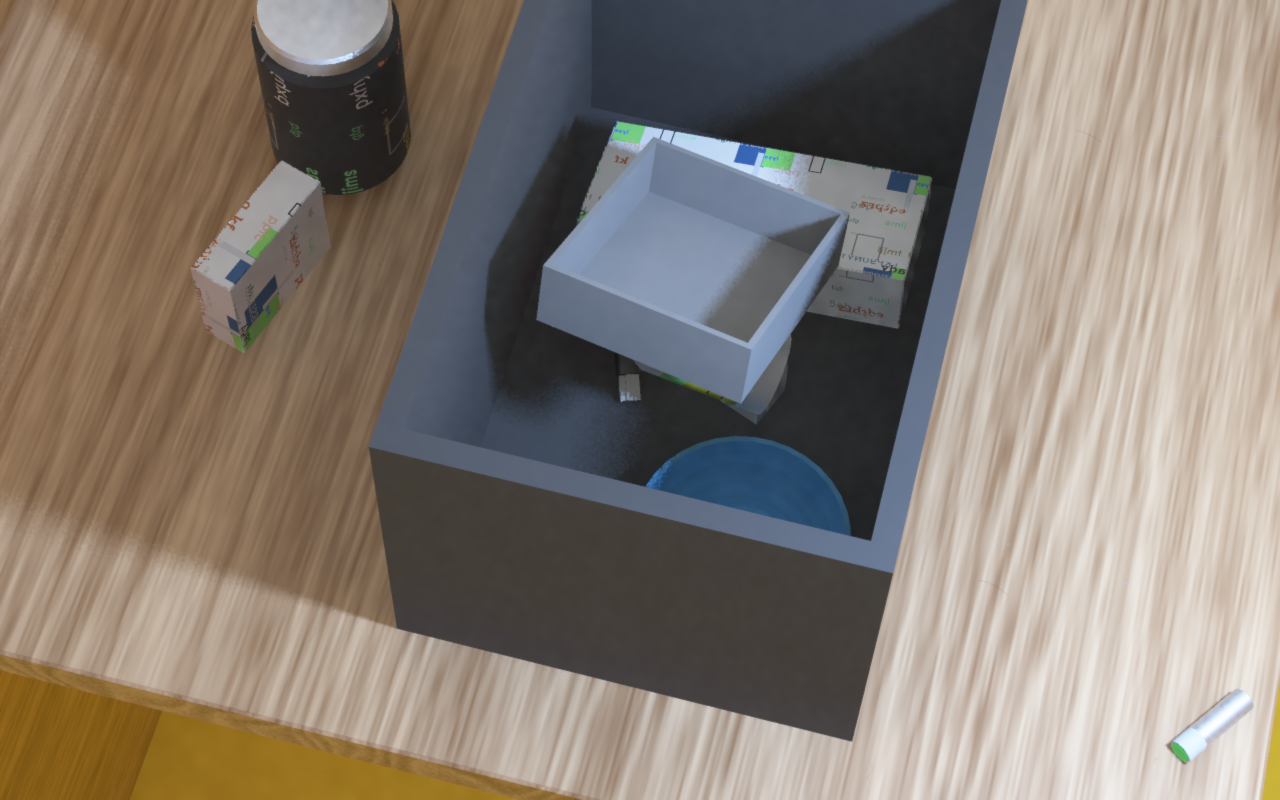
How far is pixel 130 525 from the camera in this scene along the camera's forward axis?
1.504 metres

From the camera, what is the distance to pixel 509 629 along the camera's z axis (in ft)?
4.710

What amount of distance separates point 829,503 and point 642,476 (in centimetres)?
11.2

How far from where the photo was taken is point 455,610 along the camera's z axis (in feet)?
4.698

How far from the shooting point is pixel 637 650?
1416 millimetres

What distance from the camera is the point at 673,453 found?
1.528 metres

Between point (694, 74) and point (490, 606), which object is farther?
point (694, 74)

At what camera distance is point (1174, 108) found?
165.4cm

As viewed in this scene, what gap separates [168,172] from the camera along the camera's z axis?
1.618m

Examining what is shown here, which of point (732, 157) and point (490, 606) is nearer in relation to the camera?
point (490, 606)

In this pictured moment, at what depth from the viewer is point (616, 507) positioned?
1.271 meters

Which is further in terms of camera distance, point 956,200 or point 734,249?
point 734,249

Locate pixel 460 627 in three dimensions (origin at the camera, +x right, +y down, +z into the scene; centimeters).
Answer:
(-9.8, 12.5, 145.1)

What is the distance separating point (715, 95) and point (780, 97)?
0.041 meters

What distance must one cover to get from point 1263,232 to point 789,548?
49.7 cm

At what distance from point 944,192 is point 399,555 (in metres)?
0.440

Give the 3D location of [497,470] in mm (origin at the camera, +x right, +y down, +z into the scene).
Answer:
(-69, 34, 1278)

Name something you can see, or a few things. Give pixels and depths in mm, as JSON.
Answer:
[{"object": "tray", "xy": [693, 268], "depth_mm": 1445}, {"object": "battery", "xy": [1212, 725], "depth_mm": 1442}]
